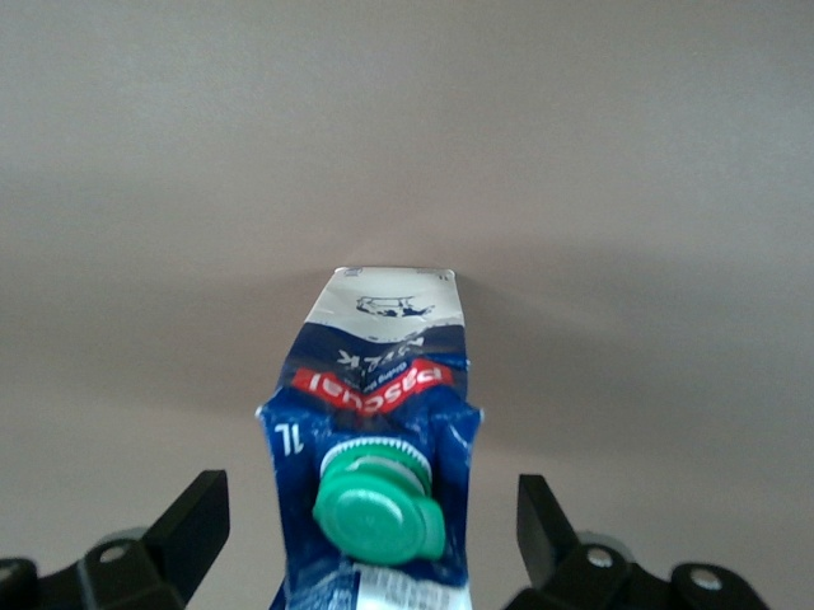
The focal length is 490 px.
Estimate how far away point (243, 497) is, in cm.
36.2
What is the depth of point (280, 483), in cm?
13.4
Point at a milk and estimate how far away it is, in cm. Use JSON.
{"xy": [383, 381], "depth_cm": 15.9}
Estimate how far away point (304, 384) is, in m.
0.15
